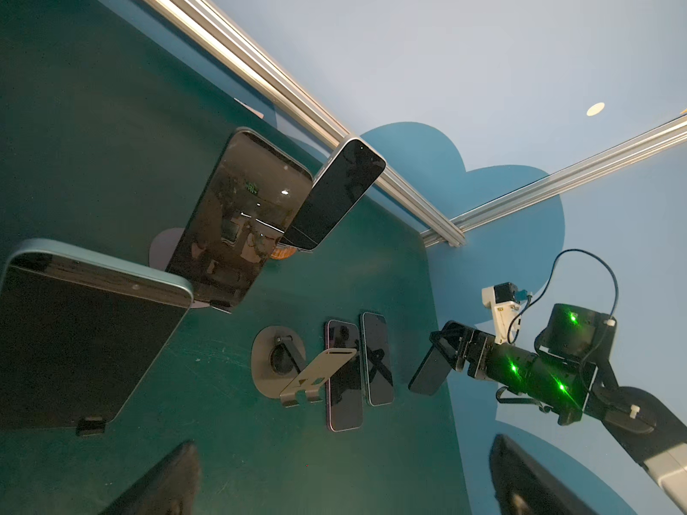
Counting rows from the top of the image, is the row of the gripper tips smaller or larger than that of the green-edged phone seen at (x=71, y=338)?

The row number is larger for the gripper tips.

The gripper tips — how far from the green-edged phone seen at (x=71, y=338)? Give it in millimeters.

I estimate 147 mm.

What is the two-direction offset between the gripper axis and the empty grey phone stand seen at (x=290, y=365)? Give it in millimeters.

It's 63 mm left and 160 mm down in the gripper's frame.

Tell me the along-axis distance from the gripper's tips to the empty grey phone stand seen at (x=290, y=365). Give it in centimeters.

Around 22.1 cm forward.

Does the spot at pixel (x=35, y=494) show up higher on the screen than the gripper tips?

No.

